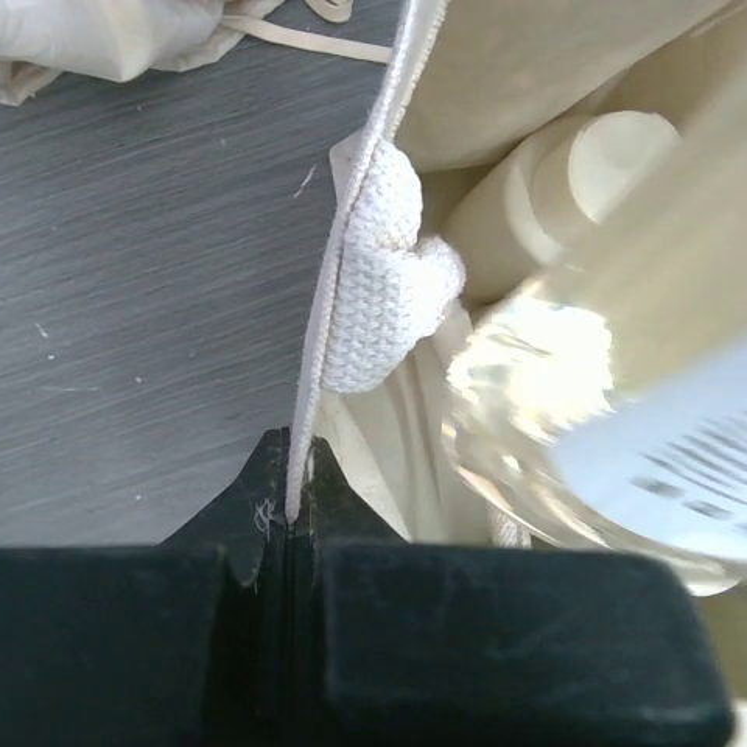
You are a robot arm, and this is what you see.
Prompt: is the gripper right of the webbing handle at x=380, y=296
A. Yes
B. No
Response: B. No

